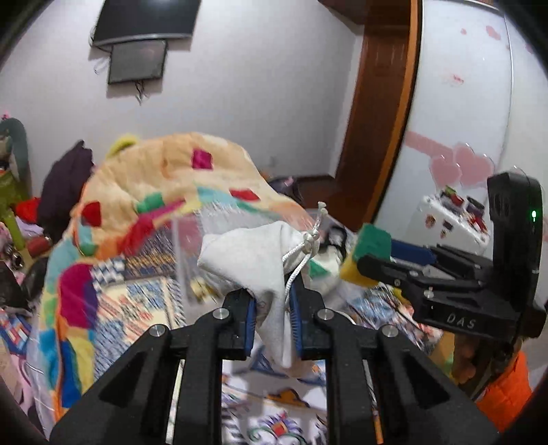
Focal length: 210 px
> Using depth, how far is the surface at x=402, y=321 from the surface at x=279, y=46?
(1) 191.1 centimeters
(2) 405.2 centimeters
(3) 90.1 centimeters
1
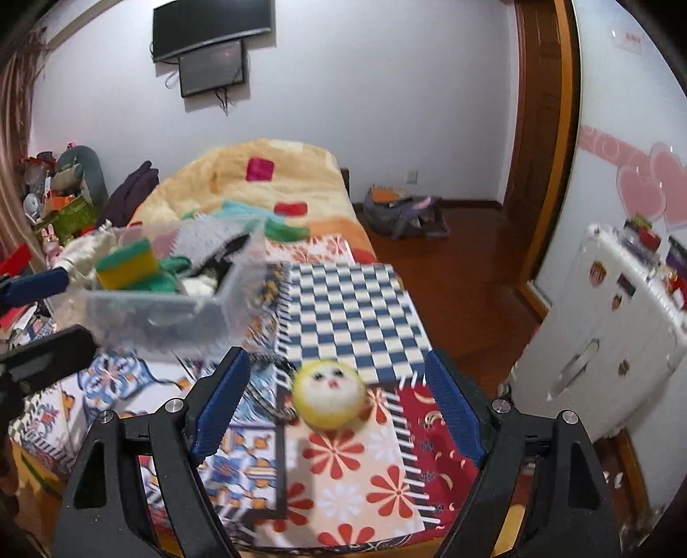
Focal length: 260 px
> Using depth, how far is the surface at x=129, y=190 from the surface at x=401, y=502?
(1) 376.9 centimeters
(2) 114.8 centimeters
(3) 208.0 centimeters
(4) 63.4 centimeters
2
